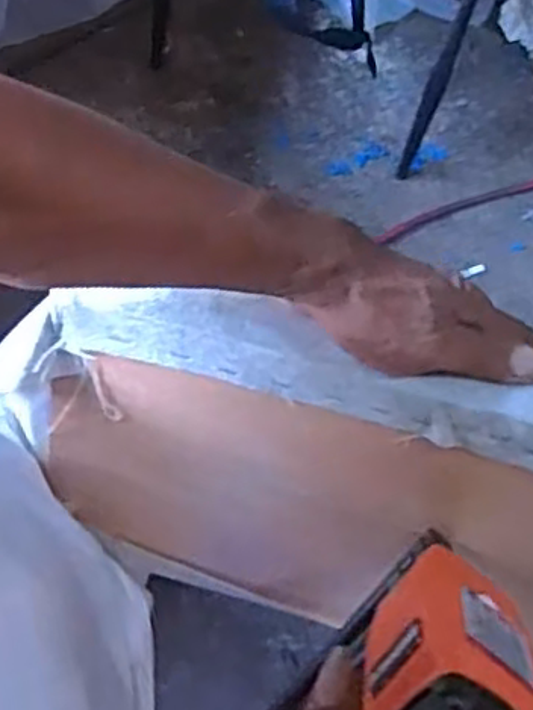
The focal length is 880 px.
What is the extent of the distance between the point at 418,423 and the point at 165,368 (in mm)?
131

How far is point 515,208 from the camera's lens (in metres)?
1.389

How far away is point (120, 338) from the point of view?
1.504 ft

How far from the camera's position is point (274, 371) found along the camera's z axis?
453 millimetres

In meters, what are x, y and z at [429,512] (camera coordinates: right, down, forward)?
(0.088, 0.080, 0.500)

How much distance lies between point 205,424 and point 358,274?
0.419 feet

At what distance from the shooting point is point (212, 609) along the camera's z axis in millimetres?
1183

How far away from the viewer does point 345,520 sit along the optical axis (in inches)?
20.47

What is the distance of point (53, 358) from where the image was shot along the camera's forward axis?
0.470 m

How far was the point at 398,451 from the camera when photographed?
0.475 metres

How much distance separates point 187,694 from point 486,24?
1.141 meters

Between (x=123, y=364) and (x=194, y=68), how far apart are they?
45.09 inches

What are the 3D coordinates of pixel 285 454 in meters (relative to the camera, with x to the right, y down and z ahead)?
(0.010, 0.050, 0.496)

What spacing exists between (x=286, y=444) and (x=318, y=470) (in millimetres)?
24

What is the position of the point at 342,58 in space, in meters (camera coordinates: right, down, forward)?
(0.134, -0.517, 1.466)

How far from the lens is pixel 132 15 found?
148.9 centimetres

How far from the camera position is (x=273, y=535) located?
54.3 centimetres
